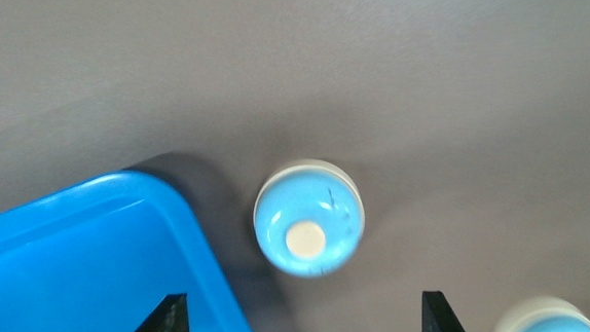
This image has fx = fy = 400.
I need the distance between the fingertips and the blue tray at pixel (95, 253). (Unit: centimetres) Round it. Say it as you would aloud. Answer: Fifteen centimetres.
